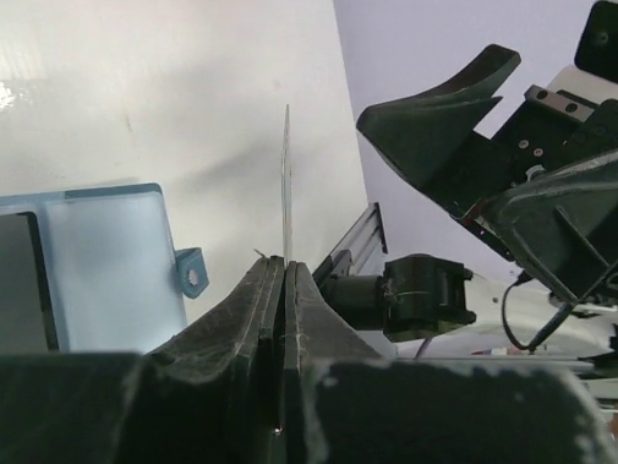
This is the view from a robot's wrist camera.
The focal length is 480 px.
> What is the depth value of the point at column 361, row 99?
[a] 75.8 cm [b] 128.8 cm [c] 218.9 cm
a
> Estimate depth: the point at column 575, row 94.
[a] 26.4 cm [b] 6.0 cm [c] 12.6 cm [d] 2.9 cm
a
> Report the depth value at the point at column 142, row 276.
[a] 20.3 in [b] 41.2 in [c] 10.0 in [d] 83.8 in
c
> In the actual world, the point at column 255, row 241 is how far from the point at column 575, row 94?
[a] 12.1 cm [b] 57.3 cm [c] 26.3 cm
c
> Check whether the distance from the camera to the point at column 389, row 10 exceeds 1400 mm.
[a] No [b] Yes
a
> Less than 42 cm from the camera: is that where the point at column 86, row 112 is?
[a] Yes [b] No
a
